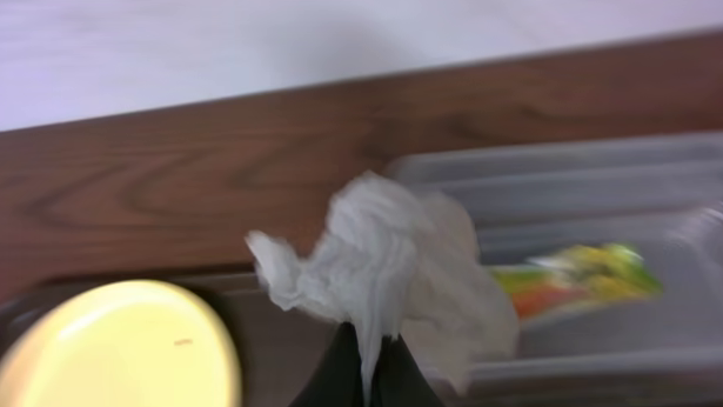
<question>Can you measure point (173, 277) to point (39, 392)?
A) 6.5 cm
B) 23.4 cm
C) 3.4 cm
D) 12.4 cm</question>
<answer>D</answer>
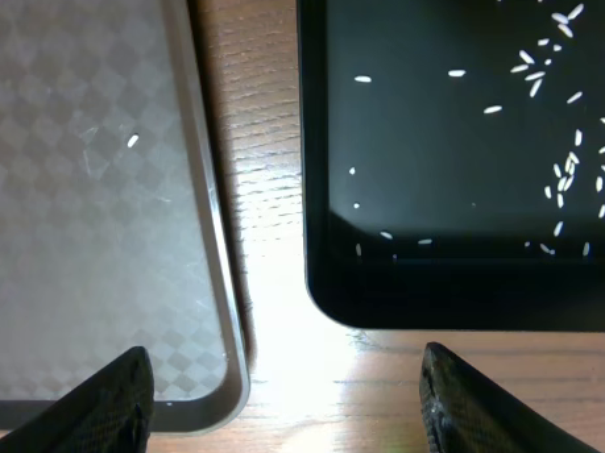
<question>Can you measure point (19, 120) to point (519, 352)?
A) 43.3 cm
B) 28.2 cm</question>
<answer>B</answer>
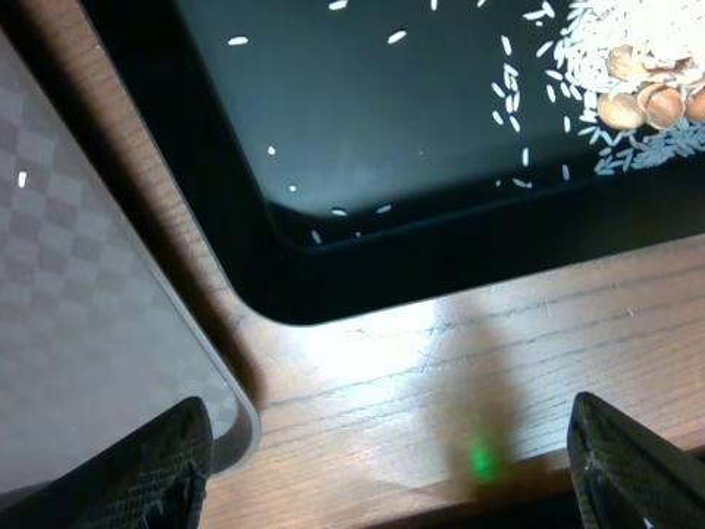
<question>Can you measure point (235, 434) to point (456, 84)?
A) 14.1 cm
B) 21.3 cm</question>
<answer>B</answer>
